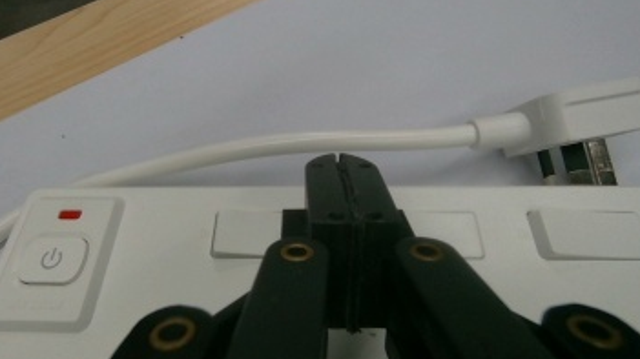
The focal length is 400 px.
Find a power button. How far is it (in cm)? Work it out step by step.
Position in the image: (55, 254)
Edges: (22, 259), (84, 259)
Size in the image = 84 − 22 = 62 px
Actual size ≈ 1.8 cm
Depth = focal length × actual size ÷ size in the image = 400 × 1.8 ÷ 62 = 11.6 cm
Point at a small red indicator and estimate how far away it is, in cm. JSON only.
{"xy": [72, 214], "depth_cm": 11.6}
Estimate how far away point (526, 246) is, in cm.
10.5
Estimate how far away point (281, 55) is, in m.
0.189
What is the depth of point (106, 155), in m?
0.161
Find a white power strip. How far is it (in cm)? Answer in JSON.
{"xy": [117, 254], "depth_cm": 11.1}
